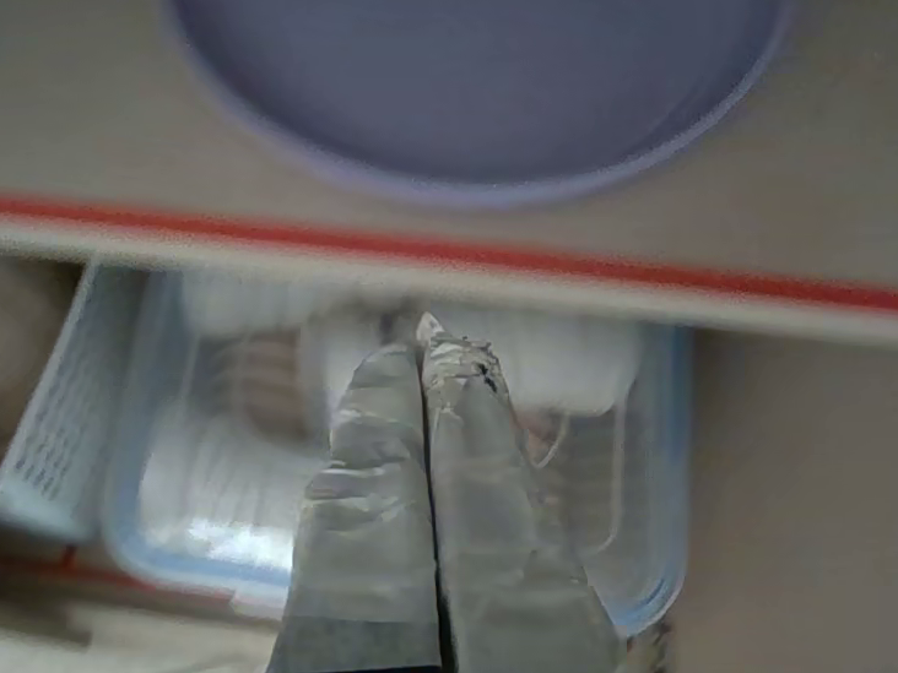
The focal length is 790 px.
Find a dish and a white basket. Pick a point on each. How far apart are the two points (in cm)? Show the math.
Dish: pixel (475, 70), depth ~ 26.6 cm
White basket: pixel (57, 448), depth ~ 50.5 cm
Offset across the image ~ 27.1 cm
Depth offset = 50.5 - 26.6 = 23.9 cm
Total distance = sqrt(offset across the image**2 + depth offset**2) = sqrt(27.1**2 + 23.9**2) = 36.1 cm
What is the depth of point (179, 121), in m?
0.265
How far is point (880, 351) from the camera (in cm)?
28.1
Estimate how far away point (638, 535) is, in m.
0.393
